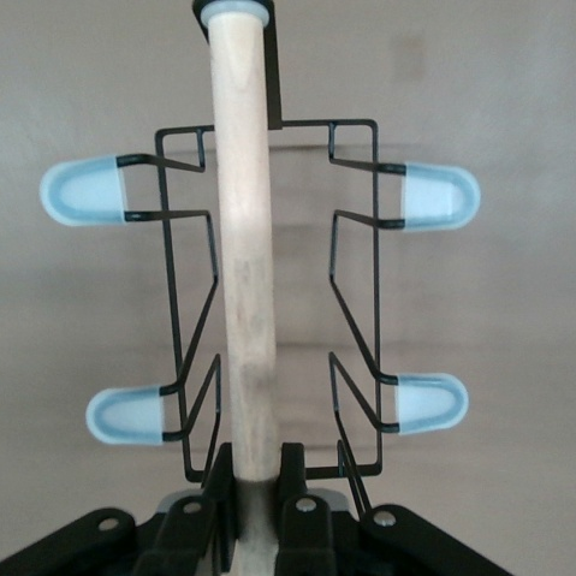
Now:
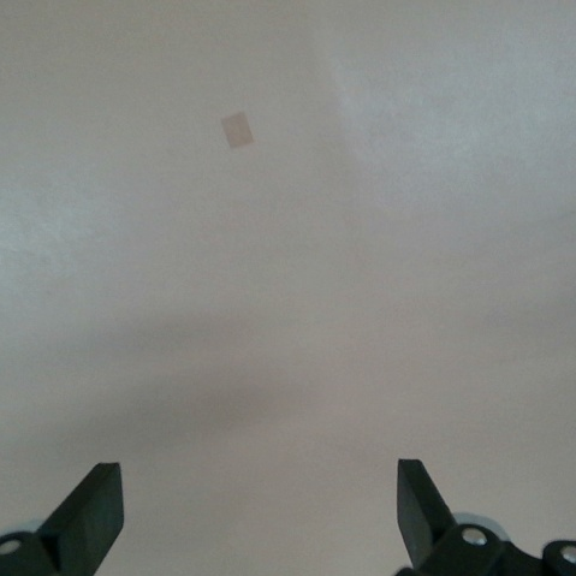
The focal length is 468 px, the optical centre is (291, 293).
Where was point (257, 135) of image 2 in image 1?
[433, 68]
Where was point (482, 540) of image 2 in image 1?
on the gripper
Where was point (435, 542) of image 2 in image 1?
on the gripper
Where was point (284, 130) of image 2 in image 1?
[471, 71]
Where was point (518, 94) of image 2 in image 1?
out of view
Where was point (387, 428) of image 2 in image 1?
[488, 491]
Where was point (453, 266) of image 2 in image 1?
out of view
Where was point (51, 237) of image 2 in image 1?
[111, 140]
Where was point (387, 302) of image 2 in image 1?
[537, 333]
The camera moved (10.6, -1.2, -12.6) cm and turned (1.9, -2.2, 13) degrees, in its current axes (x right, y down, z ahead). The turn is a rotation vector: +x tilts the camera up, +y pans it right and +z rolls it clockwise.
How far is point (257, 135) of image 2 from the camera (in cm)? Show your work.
In image 1: (433, 68)
Lens distortion: small
Corrected for the turn = (433, 68) rotated by (-1.9, 2.2, -13) degrees = (398, 57)
Parallax in x = 398 - 257 = 141 px
Pixels from centre = 398 - 291 = 107 px
Depth = (focal length * move right - pixels from centre * move ahead) / parallax = (468 * 10.6 - 107 * (-12.6)) / 141 = (4960.8 - (-1348.2)) / 141 = 6309 / 141 = 44.7 cm
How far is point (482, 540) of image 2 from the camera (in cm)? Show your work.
In image 1: it moves with the camera, so can't triangulate
Depth: about 10.1 cm
